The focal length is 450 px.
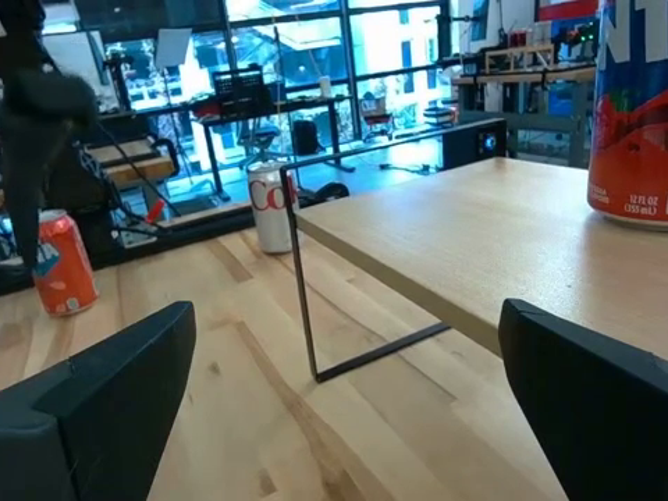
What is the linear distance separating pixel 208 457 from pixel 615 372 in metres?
0.315

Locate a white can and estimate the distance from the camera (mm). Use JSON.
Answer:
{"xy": [270, 208], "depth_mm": 641}

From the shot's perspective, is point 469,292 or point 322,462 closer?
point 469,292

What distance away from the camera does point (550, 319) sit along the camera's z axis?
0.099 metres

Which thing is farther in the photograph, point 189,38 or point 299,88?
point 299,88

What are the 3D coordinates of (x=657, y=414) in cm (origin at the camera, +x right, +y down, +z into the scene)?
(5.0, 2.5, 7.0)

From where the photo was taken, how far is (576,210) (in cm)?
27.0

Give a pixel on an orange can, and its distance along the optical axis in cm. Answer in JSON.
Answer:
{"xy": [61, 262], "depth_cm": 56.2}

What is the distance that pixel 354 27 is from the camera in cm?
416.0

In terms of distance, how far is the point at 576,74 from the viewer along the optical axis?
9.728 ft

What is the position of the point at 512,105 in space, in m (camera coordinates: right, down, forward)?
(1.439, -1.174, 3.658)

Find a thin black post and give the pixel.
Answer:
(304, 294)

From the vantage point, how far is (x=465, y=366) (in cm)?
37.0

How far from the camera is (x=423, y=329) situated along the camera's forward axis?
42.3 centimetres

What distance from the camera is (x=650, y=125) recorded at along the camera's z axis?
0.210 metres

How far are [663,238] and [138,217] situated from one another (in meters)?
0.739

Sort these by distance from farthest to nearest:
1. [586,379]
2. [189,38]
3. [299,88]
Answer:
1. [299,88]
2. [189,38]
3. [586,379]

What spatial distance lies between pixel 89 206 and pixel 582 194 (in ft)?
2.134

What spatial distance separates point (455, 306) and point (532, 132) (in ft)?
12.364

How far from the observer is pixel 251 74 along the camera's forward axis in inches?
149.90
